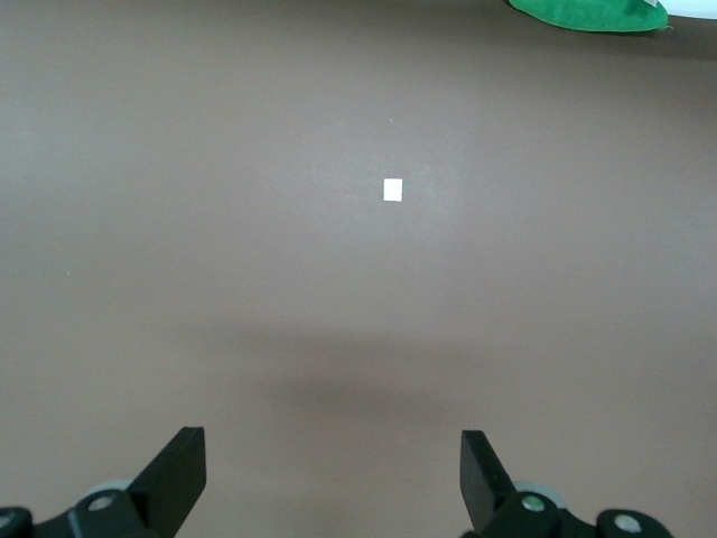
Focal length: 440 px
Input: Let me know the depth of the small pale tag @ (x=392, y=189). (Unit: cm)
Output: 59.0 centimeters
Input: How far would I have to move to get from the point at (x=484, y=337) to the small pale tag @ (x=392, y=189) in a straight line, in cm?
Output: 24.0 centimeters
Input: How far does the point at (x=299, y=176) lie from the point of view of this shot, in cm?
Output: 59.3 centimeters
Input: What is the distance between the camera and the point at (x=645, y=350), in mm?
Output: 595 millimeters
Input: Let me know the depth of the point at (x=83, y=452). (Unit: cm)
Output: 63.4 centimeters
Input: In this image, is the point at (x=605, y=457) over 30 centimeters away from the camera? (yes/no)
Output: Yes
